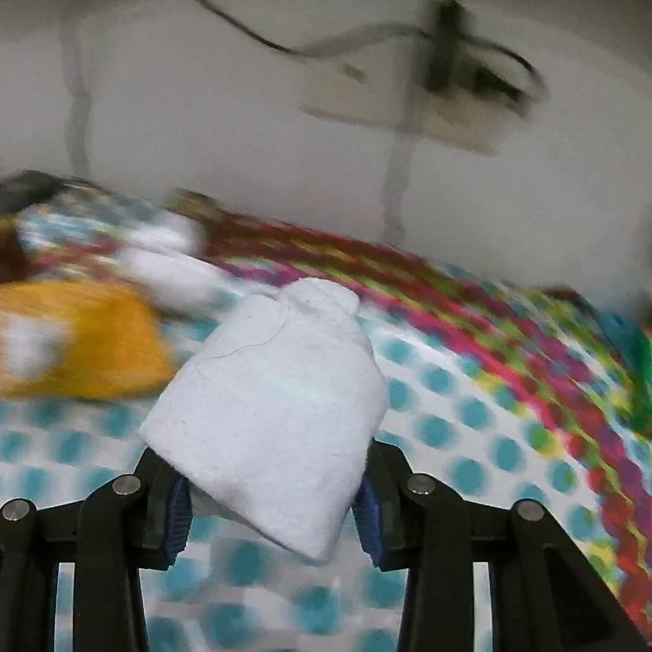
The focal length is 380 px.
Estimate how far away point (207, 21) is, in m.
0.274
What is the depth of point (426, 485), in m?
0.075
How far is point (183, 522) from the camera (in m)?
0.080
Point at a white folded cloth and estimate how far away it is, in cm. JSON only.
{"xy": [273, 421], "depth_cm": 9.1}
